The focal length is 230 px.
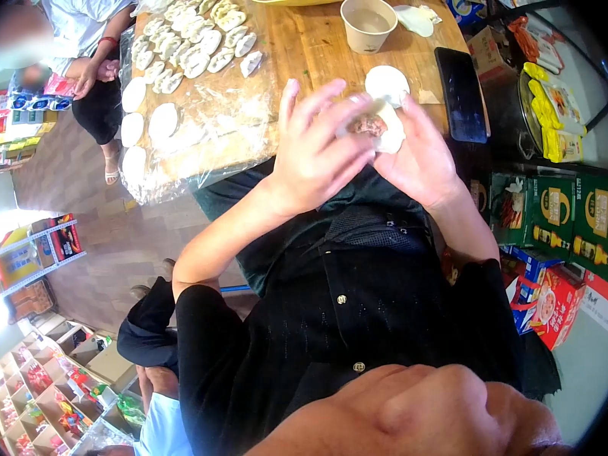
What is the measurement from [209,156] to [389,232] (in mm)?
319

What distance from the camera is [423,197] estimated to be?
0.786 ft

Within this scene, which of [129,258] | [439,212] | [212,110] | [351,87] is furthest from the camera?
[129,258]

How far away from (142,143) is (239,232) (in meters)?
0.308

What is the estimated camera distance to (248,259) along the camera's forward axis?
0.499 meters

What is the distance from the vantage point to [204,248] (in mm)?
313

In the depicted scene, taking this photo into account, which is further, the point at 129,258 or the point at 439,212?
the point at 129,258

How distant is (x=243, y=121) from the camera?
33.4 cm

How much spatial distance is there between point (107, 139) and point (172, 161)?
633 millimetres

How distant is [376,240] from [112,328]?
2.639m

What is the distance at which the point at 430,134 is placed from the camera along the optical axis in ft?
0.611

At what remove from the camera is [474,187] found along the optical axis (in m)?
0.761

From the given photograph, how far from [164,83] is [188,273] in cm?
35.4

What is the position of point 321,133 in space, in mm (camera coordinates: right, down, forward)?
(16, -82, 190)

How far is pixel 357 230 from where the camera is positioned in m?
0.363

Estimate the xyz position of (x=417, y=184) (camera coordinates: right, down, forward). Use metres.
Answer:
(0.127, -0.049, 0.236)

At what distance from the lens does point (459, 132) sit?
11.10 inches

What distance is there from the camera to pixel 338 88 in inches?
7.03

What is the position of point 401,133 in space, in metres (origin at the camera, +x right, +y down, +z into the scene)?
(0.105, -0.100, 0.221)

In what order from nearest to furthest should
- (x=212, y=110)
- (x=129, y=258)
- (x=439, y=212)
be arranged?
(x=439, y=212) → (x=212, y=110) → (x=129, y=258)

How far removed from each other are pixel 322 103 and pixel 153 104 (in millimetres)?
377
